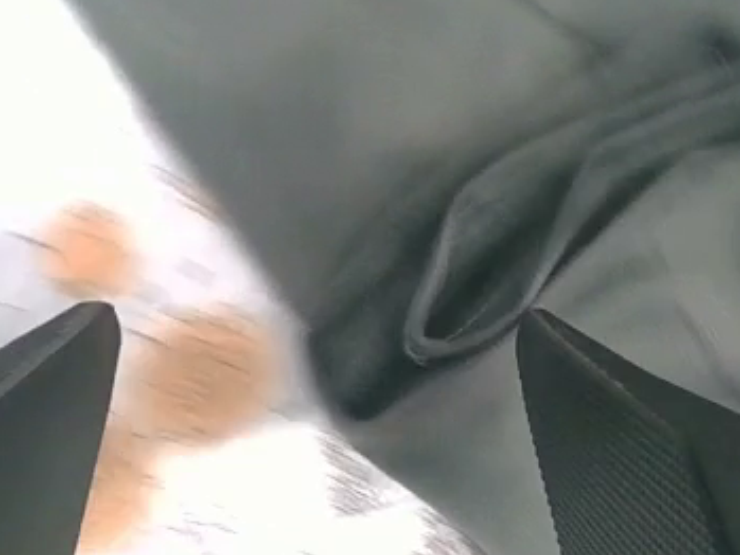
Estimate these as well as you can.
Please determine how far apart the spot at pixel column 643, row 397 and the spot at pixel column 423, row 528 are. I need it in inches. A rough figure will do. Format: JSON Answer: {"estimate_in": 5}
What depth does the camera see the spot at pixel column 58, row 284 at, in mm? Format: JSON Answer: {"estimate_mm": 188}
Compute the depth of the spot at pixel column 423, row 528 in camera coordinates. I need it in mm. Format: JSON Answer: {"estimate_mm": 211}
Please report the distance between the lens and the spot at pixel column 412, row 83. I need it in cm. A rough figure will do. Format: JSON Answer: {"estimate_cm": 19}
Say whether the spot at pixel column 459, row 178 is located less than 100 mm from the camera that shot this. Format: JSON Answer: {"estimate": false}
